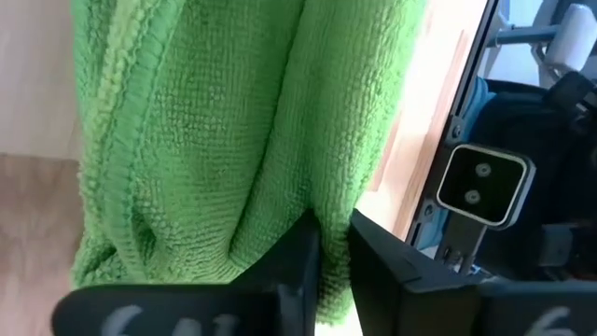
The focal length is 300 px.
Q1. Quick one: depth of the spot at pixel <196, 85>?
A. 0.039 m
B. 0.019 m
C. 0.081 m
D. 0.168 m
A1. C

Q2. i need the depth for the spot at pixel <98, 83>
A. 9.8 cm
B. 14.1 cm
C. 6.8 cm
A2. C

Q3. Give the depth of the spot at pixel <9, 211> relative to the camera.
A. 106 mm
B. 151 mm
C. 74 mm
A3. C

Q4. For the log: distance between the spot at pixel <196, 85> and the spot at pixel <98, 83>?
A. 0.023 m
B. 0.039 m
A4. A

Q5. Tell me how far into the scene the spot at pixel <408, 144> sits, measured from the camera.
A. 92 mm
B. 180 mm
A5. B

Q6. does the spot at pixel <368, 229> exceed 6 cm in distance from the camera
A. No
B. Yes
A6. B

